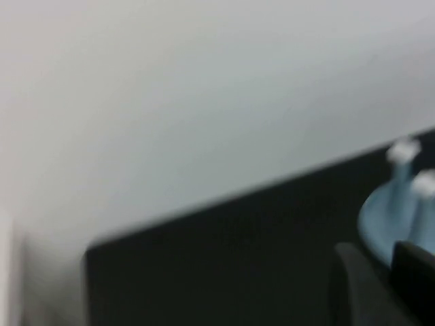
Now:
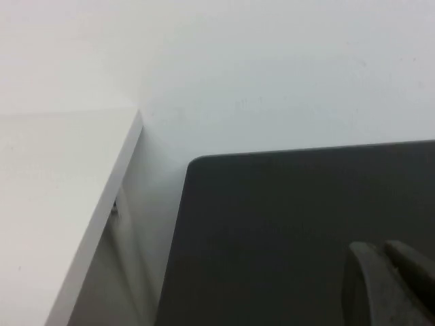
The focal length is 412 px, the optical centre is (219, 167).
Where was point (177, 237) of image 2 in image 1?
out of view
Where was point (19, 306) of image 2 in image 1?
out of view
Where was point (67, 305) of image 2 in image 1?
out of view
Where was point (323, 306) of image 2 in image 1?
out of view
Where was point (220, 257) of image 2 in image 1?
out of view
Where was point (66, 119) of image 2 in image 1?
out of view
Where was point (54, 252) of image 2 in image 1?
out of view
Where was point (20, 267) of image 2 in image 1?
out of view
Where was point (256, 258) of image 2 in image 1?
out of view
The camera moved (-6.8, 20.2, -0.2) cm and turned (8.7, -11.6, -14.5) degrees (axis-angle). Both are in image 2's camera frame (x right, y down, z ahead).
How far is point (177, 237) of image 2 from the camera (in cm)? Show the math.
In image 1: out of view, so can't triangulate
Estimated depth ~ 56.8 cm
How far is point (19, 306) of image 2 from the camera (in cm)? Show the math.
In image 1: out of view, so can't triangulate
Estimated depth ~ 36.5 cm
